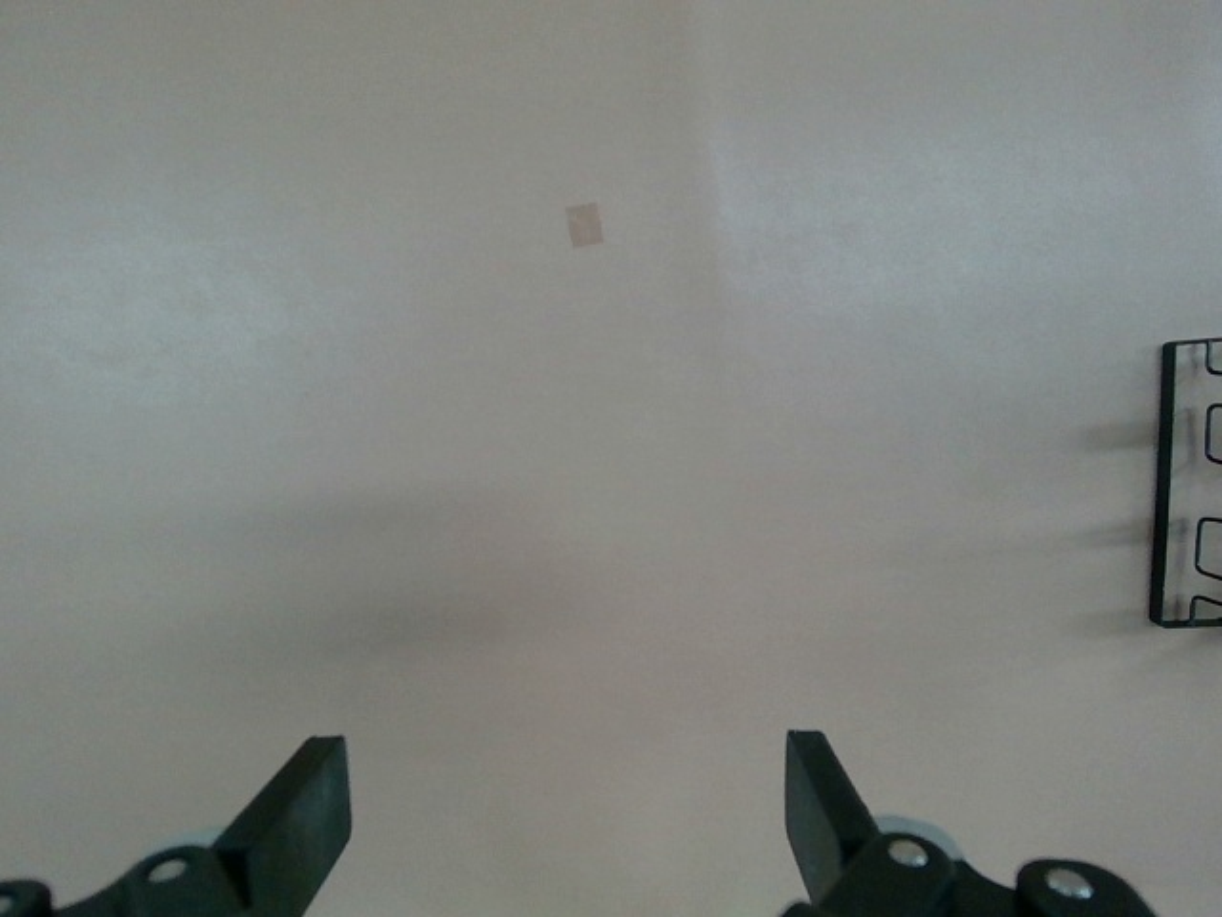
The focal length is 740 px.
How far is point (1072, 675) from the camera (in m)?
0.599
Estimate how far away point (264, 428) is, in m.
0.584
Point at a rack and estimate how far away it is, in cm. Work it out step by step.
Position in the image: (1188, 488)
Edges: (1184, 341), (1184, 627)
Apparent span = 627 - 341 = 286 px
True span ~ 22.7 cm
Distance from the camera = focal length * true span / apparent span = 740 * 22.7 / 286 = 58.7 cm
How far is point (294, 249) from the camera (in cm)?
56.3
